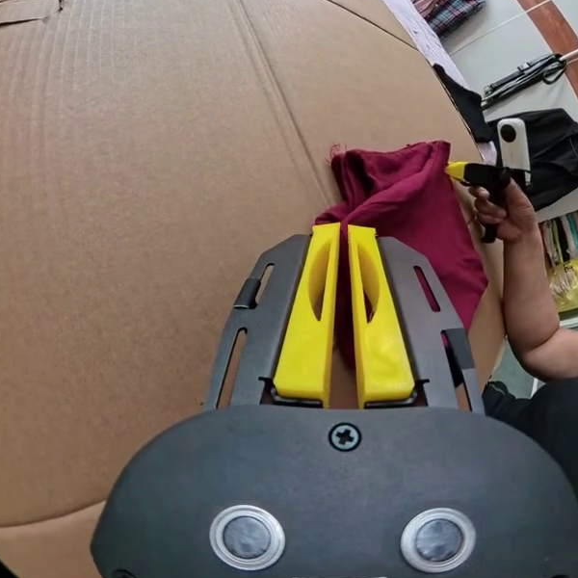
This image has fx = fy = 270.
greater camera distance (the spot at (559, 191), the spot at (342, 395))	The spot at (559, 191)
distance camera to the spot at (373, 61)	16 inches
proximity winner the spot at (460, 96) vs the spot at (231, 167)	The spot at (231, 167)
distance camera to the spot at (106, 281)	6 inches
